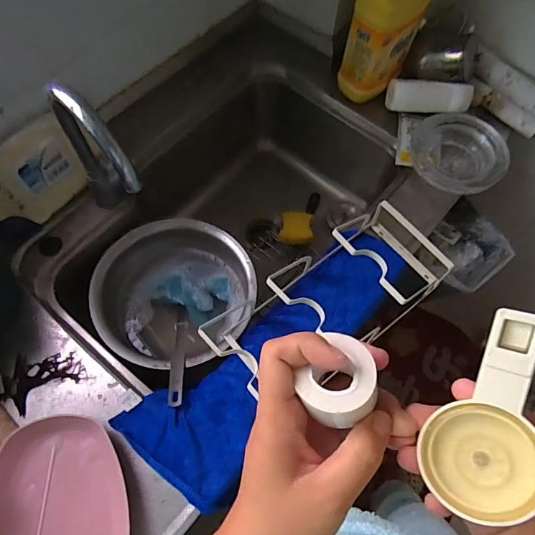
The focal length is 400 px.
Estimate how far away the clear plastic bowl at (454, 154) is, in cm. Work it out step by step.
Endpoints: (410, 154), (510, 154)
Physical size ≈ 20.0 cm
Size in the image = 510 − 410 = 100 px
Distance = focal length × physical size / size in the image = 400 × 20.0 / 100 = 80.0 cm
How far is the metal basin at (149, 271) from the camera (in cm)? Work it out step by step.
Endpoints: (88, 294), (257, 294)
Physical size ≈ 33.2 cm
Size in the image = 257 − 88 = 169 px
Distance = focal length × physical size / size in the image = 400 × 33.2 / 169 = 78.6 cm
